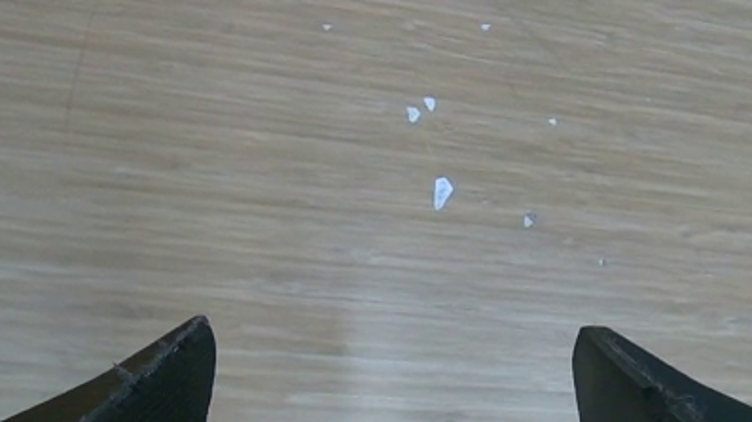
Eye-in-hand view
Tool tip moves 5 inches along its heading. Still short of the small white scrap at column 442, row 192 afterwards?
Options: Yes | No
Answer: Yes
How far apart sideways are the gripper tips and the small white scrap at column 442, row 192, and in what direction, in inches?
Answer: 0.7 inches right.
